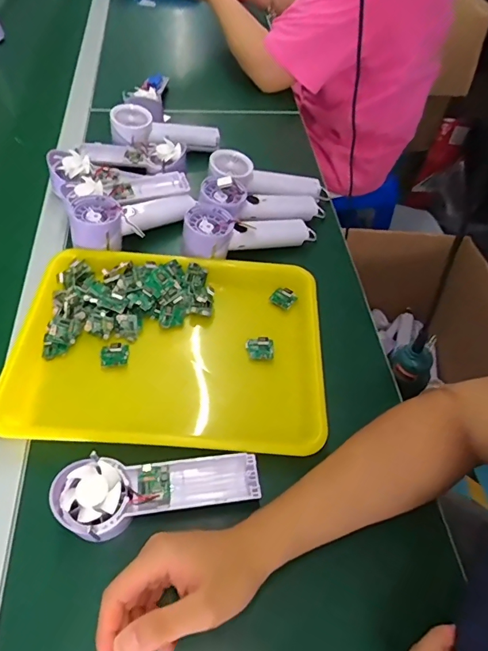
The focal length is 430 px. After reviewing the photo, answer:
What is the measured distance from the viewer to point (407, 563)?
0.406 metres

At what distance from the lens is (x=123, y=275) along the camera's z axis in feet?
1.759

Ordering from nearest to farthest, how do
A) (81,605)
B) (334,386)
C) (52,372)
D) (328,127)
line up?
1. (81,605)
2. (52,372)
3. (334,386)
4. (328,127)

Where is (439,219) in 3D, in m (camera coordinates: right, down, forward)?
(0.688, -0.372, 1.523)

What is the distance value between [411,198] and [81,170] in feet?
4.075

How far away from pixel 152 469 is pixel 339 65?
2.580ft

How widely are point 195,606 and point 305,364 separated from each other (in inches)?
10.57

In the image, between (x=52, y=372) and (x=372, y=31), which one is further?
(x=372, y=31)

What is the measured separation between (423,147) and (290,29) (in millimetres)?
932

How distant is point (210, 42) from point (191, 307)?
2.710ft

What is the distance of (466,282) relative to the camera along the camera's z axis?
113.1 centimetres

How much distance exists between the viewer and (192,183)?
74.3 centimetres

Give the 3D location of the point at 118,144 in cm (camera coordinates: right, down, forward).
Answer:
(-19.7, -28.5, 68.1)

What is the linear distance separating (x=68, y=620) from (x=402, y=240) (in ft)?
3.340

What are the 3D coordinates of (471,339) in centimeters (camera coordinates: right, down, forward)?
(65.4, 3.9, 124.3)

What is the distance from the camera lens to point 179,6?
100.9 centimetres

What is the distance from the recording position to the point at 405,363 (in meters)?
0.477

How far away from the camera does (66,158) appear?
2.043ft

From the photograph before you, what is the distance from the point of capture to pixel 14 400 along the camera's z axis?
0.439 m

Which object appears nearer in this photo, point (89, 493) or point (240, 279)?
point (89, 493)

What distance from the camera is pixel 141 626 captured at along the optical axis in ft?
0.934

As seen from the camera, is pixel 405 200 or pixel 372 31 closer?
pixel 372 31

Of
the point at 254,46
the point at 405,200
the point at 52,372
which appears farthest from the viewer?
the point at 405,200
